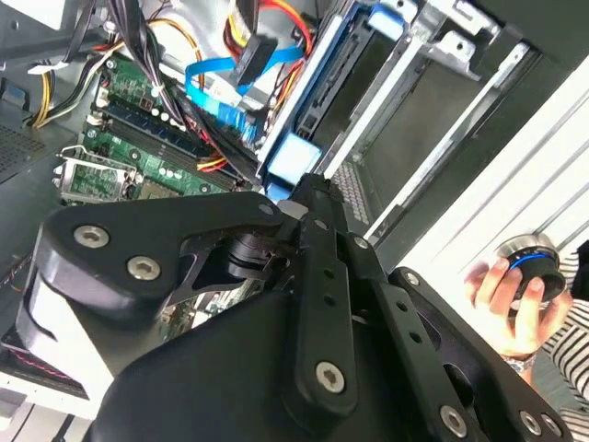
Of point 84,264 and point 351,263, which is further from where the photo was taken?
point 351,263

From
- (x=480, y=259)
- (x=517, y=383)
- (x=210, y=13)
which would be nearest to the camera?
(x=517, y=383)

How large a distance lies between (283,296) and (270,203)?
3.8 cm

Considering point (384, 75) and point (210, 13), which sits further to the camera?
point (210, 13)

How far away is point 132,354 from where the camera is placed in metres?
0.065

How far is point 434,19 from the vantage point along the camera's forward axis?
0.175m

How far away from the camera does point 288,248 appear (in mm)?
111

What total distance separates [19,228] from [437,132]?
0.364 m

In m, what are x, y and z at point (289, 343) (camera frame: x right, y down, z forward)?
(-0.001, 0.024, 0.070)

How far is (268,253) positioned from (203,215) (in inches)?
0.96

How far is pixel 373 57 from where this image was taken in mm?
184

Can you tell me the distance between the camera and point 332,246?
10.8 centimetres

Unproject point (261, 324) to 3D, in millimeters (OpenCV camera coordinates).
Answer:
(-6, 22, 76)

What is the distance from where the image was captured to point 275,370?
67 millimetres

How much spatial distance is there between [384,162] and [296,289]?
9.67 inches

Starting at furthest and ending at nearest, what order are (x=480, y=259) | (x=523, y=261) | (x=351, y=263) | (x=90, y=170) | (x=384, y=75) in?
(x=480, y=259) → (x=523, y=261) → (x=90, y=170) → (x=384, y=75) → (x=351, y=263)

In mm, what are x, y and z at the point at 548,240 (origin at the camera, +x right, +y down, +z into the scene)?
(291, 24, 412)

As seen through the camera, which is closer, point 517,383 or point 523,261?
point 517,383

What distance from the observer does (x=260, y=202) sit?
11.5cm

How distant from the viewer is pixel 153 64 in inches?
9.89

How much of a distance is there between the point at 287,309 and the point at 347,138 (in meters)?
0.142

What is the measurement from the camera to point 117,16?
0.222m

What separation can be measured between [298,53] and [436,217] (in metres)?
0.135
